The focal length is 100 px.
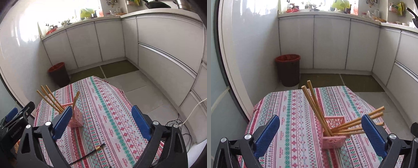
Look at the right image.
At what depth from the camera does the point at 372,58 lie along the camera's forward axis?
44.36 inches

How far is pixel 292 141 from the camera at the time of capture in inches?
12.15

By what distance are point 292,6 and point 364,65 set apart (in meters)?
1.436

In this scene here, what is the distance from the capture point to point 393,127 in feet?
1.846

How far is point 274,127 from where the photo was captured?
97mm

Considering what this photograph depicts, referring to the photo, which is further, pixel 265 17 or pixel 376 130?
pixel 265 17

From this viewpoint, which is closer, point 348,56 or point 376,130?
point 376,130

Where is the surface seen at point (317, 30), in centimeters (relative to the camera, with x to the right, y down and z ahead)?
(2.1, -58.5, 98.7)

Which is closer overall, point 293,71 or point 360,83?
point 293,71

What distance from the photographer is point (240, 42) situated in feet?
1.347

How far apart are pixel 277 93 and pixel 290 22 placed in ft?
2.720

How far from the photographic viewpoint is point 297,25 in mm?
959

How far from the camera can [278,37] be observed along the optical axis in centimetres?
99.5

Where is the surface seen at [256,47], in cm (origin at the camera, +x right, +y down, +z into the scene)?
(-41.8, -26.4, 60.1)

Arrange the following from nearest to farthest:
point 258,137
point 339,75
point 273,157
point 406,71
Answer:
point 258,137
point 273,157
point 406,71
point 339,75

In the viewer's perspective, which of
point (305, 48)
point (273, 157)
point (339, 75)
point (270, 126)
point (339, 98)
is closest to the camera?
point (270, 126)

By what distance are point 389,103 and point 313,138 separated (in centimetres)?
90.5

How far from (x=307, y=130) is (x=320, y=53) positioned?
3.114 ft

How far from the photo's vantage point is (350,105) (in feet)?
1.520

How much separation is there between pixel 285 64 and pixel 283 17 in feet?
1.814

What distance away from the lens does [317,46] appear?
1091 mm

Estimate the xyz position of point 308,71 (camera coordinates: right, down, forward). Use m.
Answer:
(-0.075, -0.156, 1.272)

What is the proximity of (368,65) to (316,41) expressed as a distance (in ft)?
2.428
